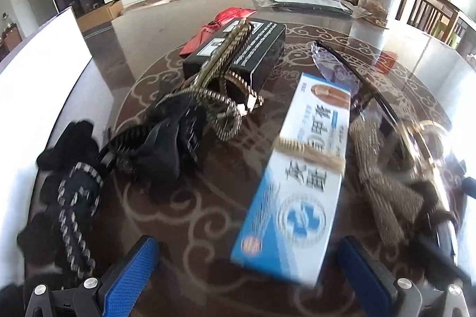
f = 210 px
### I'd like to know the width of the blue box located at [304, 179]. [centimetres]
Probably around 4.0 cm.

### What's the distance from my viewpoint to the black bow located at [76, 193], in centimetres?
9.5 cm.

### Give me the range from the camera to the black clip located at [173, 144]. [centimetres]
10.8 cm, roughly.

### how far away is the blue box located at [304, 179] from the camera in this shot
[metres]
0.104 m from the camera.

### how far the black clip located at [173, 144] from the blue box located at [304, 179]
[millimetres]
It's about 71 mm.

